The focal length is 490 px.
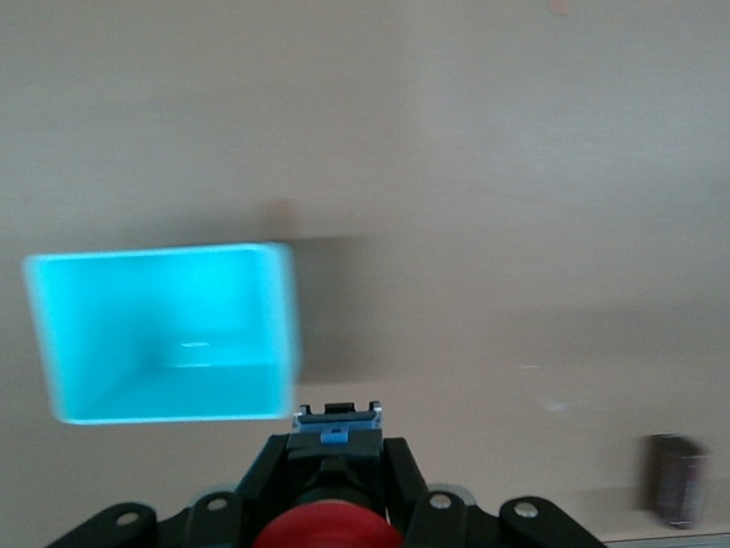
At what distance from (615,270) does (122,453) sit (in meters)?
0.41

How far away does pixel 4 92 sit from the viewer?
13.39 inches

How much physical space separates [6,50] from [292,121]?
0.20 meters

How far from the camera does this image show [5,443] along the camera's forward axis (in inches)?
15.66

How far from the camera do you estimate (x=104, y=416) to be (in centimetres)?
31.5

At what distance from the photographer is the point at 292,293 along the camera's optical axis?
0.36 m

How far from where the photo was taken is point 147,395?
340 millimetres

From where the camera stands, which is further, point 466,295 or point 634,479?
point 634,479

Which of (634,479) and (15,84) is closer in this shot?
(15,84)

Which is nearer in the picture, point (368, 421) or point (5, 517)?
point (368, 421)

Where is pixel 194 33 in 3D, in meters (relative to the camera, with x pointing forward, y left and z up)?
(0.326, 0.115, 0.162)

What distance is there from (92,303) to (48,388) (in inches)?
4.19

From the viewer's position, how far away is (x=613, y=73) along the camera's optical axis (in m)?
0.32

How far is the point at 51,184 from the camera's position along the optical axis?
0.35m

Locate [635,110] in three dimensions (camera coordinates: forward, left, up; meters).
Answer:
(0.323, -0.183, 0.110)

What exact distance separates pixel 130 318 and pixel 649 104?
403 mm

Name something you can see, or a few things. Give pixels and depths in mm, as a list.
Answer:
- cyan bin [160, 337]: 376 mm
- red button [323, 539]: 107 mm

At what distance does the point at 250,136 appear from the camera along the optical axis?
0.34 meters
